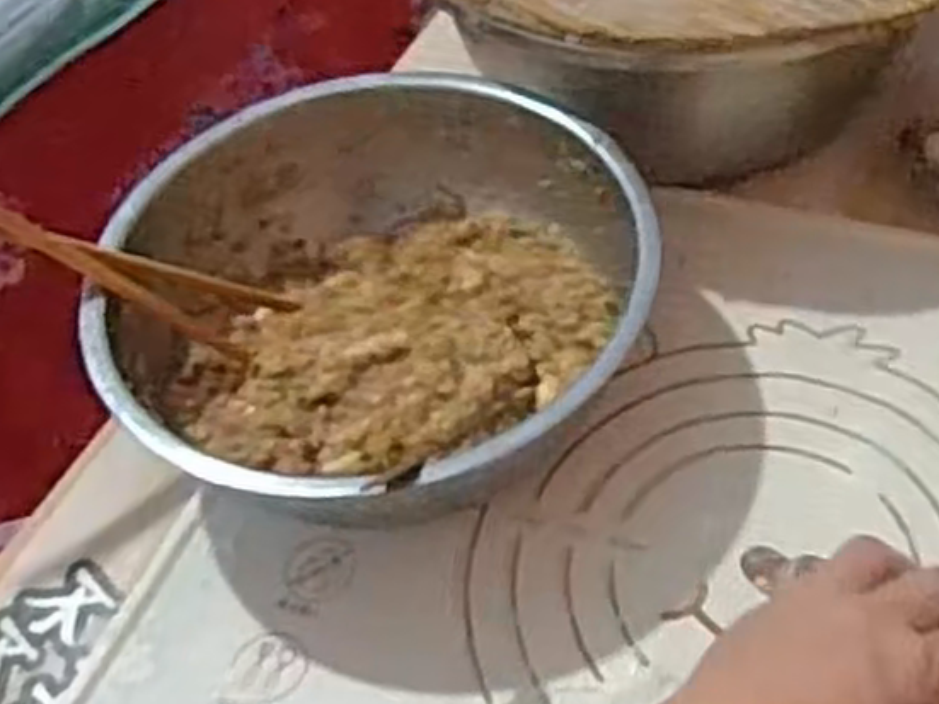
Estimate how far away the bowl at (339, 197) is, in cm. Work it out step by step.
Edges: (80, 297), (655, 293)
Real size ≈ 25.2 cm
Apparent size = √((655 − 80)² + (297 − 293)²) = 575 px
Focal length ≈ 1280 px
Distance = focal length × real size / apparent size = 1280 × 25.2 / 575 = 56.1 cm
